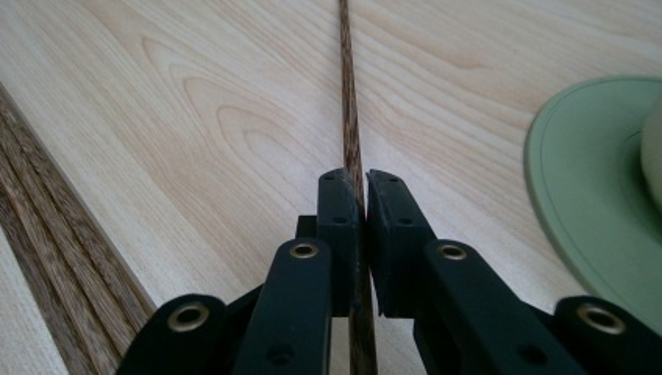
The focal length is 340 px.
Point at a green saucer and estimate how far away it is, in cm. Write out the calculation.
Location: (594, 203)
Endpoints: (533, 205), (653, 205)
Size in the image = 653 - 533 = 120 px
Physical size ≈ 5.1 cm
Distance from the camera = focal length * physical size / size in the image = 340 * 5.1 / 120 = 14.4 cm
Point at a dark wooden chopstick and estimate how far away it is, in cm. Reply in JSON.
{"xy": [348, 94], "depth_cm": 17.2}
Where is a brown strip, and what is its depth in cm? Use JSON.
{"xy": [47, 235], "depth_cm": 12.9}
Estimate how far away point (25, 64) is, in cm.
18.3
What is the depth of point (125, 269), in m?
0.125
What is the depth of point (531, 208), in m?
0.146
